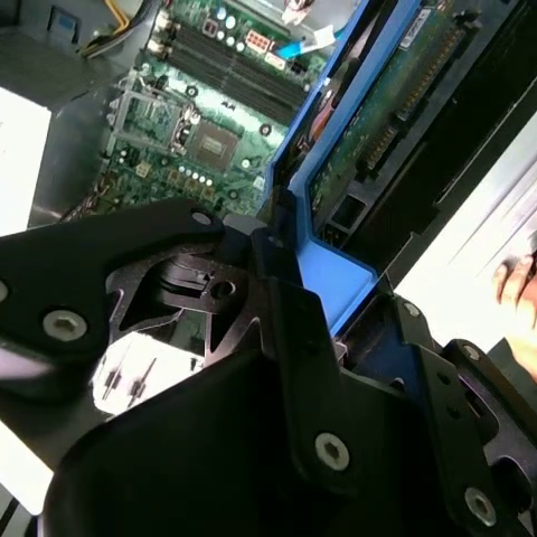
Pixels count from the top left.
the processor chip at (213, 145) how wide I'd estimate 4.1 cm.
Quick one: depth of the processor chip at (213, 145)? Somewhere near 42.3 cm.
